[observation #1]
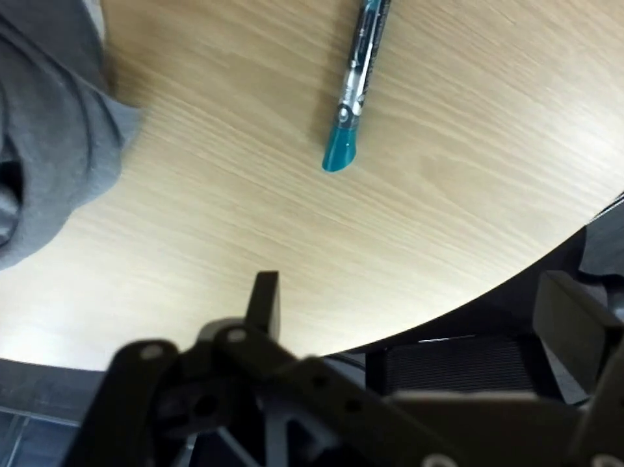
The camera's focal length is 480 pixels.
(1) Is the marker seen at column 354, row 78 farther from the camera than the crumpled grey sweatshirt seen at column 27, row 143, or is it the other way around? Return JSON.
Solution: {"estimate": "marker"}
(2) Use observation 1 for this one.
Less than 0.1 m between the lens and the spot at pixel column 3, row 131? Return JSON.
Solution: {"estimate": false}
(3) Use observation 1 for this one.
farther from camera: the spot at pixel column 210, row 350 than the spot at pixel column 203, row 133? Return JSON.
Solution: {"estimate": false}
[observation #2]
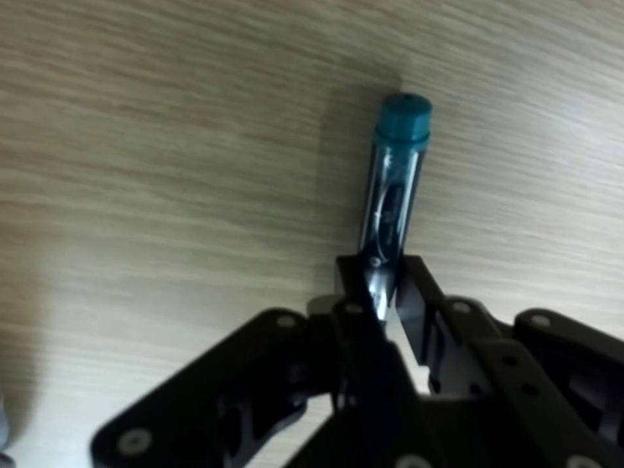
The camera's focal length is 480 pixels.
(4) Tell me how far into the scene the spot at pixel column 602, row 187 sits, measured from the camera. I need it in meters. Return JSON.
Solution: {"estimate_m": 0.170}
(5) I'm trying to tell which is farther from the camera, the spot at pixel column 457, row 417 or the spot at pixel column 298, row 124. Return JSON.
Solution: {"estimate": "spot at pixel column 298, row 124"}
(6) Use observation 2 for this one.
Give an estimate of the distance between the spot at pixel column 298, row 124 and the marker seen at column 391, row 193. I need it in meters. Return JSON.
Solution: {"estimate_m": 0.034}
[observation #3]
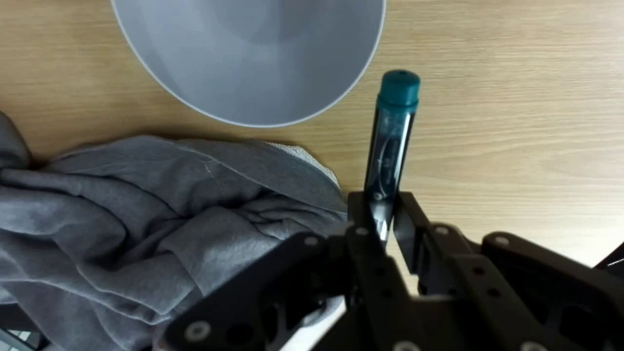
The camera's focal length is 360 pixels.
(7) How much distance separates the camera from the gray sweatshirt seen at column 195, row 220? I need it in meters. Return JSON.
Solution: {"estimate_m": 0.372}
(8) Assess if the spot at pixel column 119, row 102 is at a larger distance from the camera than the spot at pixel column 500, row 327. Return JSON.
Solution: {"estimate": true}
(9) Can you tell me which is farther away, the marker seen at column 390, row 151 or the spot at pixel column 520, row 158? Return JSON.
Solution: {"estimate": "spot at pixel column 520, row 158"}
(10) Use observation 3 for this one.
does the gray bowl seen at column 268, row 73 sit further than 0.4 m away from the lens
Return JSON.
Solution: {"estimate": false}
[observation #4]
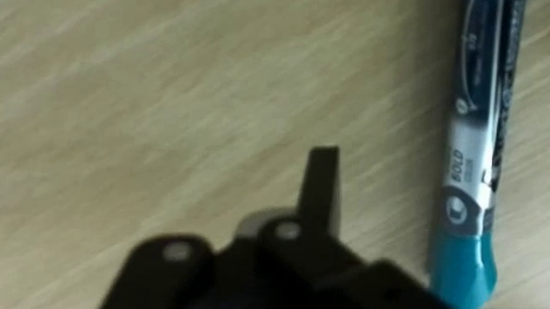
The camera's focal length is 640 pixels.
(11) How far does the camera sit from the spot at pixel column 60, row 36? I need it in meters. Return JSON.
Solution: {"estimate_m": 0.168}
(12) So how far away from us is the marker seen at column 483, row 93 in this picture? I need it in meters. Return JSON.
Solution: {"estimate_m": 0.154}
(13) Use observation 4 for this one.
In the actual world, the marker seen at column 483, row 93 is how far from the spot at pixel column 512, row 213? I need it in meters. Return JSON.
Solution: {"estimate_m": 0.062}
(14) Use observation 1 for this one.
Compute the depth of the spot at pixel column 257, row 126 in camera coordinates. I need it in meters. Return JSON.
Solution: {"estimate_m": 0.322}
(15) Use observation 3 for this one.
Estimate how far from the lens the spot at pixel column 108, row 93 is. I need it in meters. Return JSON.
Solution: {"estimate_m": 0.328}
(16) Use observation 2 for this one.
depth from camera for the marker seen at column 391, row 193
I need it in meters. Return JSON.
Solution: {"estimate_m": 0.142}
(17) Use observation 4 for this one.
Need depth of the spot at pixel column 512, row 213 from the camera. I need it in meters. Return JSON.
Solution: {"estimate_m": 0.200}
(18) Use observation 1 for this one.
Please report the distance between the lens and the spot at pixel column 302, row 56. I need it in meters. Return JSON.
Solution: {"estimate_m": 0.284}
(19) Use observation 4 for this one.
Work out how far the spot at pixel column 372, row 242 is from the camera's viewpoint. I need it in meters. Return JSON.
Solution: {"estimate_m": 0.210}
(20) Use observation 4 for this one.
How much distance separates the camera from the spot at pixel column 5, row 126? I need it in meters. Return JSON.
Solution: {"estimate_m": 0.185}
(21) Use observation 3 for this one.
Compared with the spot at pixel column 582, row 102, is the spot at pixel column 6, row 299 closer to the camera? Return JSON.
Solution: {"estimate": false}
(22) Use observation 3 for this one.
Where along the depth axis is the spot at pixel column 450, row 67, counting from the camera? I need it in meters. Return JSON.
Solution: {"estimate_m": 0.314}
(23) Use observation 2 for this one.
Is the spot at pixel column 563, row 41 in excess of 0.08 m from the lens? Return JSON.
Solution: {"estimate": true}
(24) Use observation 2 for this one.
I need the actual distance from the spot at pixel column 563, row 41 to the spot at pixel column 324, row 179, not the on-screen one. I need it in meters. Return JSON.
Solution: {"estimate_m": 0.075}
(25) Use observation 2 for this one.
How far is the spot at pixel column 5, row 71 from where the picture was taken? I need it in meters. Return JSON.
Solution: {"estimate_m": 0.115}
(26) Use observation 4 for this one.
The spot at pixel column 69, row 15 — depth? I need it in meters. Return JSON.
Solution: {"estimate_m": 0.164}
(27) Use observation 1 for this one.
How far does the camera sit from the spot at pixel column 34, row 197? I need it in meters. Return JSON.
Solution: {"estimate_m": 0.263}
